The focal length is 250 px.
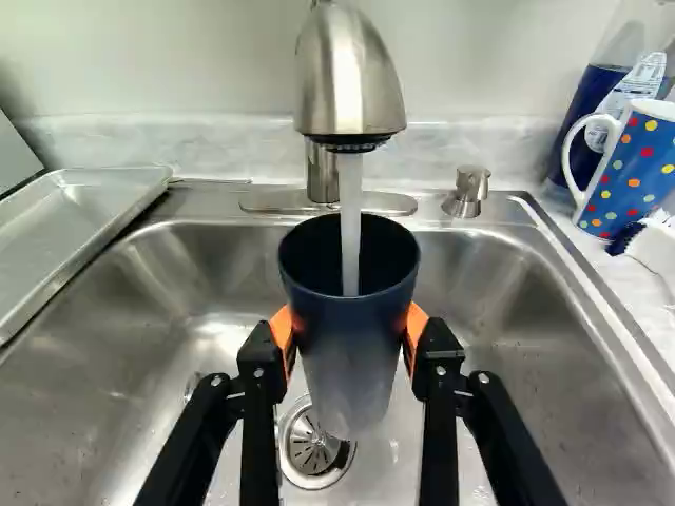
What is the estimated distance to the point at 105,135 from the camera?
1.316 ft

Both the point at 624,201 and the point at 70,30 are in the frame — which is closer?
the point at 624,201

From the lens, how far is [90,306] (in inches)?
11.37

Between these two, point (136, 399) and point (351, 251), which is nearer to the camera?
point (351, 251)

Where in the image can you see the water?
[350, 211]

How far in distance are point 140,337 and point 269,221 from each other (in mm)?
244

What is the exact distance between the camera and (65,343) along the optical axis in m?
0.264

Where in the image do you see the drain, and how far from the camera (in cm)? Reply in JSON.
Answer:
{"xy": [313, 448], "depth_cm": 34.8}

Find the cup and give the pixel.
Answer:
[352,328]

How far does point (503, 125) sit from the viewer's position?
0.365 m

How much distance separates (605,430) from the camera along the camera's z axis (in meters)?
0.201

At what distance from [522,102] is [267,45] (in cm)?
36.9

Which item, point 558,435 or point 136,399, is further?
point 136,399

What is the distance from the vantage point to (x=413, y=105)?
0.375 m

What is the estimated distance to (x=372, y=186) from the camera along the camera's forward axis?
41.4 centimetres

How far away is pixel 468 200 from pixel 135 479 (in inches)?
21.94

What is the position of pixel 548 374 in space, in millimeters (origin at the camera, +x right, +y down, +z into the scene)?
(218, 120, 267)

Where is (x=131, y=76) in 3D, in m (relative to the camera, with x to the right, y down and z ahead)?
(-0.319, -0.278, 0.364)

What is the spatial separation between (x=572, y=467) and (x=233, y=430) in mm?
397

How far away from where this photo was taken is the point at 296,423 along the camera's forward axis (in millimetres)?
370
